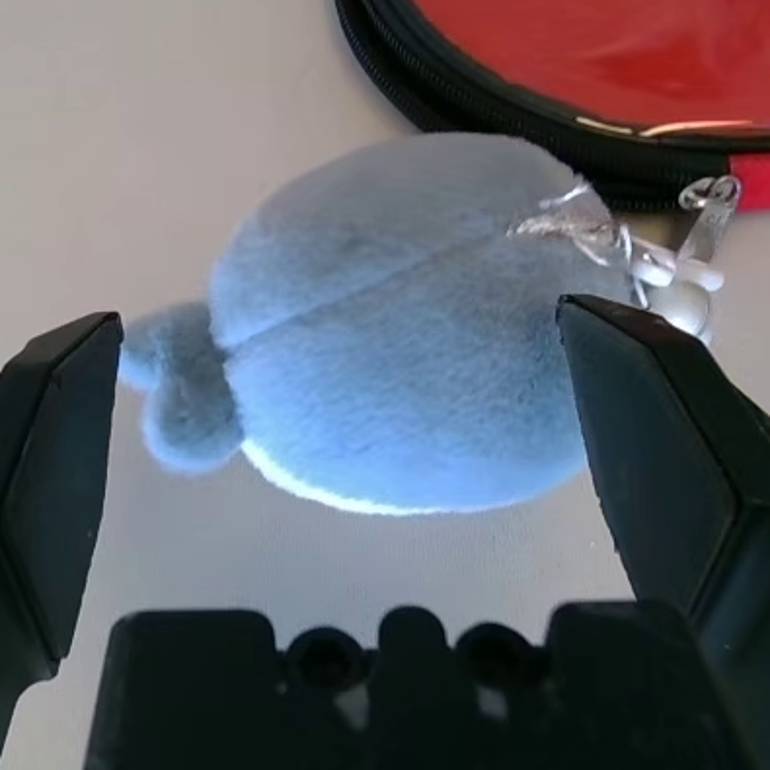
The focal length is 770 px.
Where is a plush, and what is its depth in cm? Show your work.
Pixel: (369, 346)
Opposite edges: (375, 147), (375, 511)
Size in the image = 511 - 147 = 364 px
Physical size ~ 6.9 cm
Distance from the camera = focal length * physical size / size in the image = 770 * 6.9 / 364 = 14.6 cm
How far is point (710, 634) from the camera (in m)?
0.080
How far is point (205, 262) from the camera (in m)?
0.208
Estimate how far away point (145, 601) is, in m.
0.179
